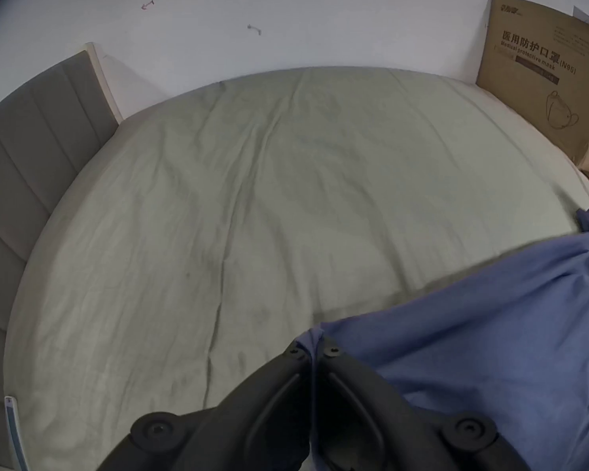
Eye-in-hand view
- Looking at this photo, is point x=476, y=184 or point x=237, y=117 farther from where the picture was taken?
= point x=237, y=117
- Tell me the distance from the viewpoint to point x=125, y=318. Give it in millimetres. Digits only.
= 169
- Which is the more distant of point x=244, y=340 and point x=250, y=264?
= point x=250, y=264
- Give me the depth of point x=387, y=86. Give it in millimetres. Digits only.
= 456
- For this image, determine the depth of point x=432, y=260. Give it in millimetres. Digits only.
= 170
